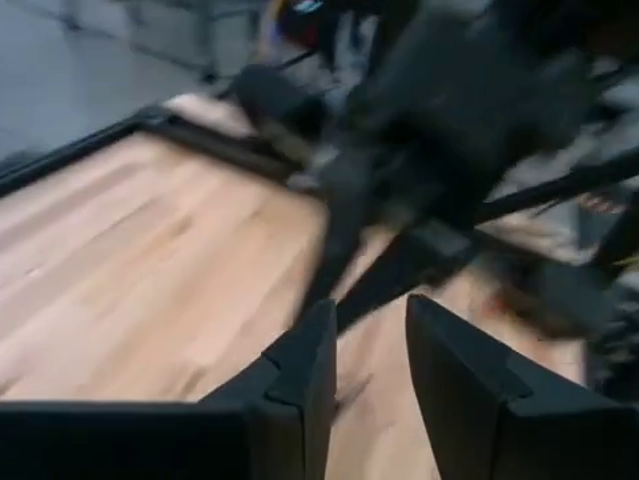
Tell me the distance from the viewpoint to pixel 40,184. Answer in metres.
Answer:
0.569 metres
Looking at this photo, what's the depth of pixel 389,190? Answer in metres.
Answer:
0.180 metres
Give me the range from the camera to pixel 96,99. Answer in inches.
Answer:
89.7 inches
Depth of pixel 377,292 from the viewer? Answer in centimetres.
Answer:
17.7 centimetres
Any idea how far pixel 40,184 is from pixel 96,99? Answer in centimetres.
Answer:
200.2 centimetres
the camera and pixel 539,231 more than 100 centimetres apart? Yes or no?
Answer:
no
